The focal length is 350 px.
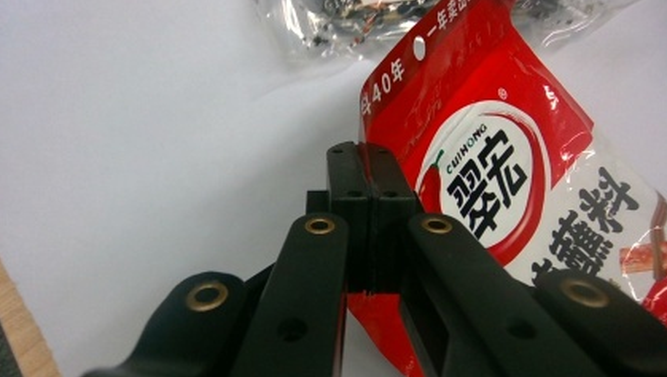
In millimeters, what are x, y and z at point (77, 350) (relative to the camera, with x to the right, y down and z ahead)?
(-102, 65, 137)

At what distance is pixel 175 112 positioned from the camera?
18.9cm

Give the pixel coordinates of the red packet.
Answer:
(489, 171)

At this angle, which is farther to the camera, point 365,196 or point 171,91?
point 171,91

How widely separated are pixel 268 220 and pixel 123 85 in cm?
11.6

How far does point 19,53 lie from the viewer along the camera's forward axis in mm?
195

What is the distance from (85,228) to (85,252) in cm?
1.2

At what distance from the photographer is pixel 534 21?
22.4 centimetres

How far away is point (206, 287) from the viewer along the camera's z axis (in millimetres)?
64

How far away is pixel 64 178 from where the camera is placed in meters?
0.167

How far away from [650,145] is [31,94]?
1.182ft

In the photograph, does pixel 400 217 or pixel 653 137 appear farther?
pixel 653 137

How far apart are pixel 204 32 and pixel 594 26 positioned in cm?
27.7

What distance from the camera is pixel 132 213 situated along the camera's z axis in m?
0.163

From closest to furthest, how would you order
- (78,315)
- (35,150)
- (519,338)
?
(519,338)
(78,315)
(35,150)

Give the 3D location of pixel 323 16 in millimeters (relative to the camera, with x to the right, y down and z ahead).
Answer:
(-6, -107, 215)

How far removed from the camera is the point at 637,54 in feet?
0.802

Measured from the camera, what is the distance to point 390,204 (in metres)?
0.087
